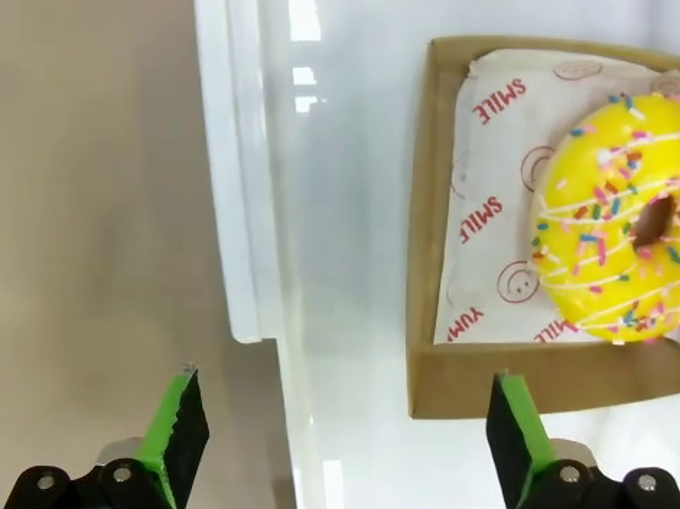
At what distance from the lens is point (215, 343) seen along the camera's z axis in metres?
0.216

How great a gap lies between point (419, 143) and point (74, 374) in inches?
7.37

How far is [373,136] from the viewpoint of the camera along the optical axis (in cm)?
17.5

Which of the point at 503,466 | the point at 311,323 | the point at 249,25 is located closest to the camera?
the point at 503,466

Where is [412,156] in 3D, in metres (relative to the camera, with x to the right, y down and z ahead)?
(0.025, -0.034, 0.178)

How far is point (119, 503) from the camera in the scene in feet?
0.276

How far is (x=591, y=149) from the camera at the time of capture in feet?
0.501

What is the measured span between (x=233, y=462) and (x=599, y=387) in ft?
0.569

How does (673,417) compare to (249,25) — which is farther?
(673,417)

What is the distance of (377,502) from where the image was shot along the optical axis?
0.788 feet

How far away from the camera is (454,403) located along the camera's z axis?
18.9 centimetres

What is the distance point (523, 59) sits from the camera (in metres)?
0.153

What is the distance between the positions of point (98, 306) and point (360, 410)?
0.121m

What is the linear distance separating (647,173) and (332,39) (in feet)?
0.370

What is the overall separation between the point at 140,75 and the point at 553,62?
14.5 cm

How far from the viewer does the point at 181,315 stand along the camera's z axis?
8.29 inches

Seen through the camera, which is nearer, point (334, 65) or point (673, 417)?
point (334, 65)

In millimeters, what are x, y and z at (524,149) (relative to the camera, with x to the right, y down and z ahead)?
(67, -38, 179)

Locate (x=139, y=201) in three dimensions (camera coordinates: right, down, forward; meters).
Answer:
(-0.078, -0.021, 0.192)

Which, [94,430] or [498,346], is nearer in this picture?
[498,346]

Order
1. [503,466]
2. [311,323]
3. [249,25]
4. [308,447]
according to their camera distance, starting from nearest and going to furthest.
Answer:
[503,466] → [249,25] → [311,323] → [308,447]

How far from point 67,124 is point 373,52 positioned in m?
0.120

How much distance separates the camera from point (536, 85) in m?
0.168
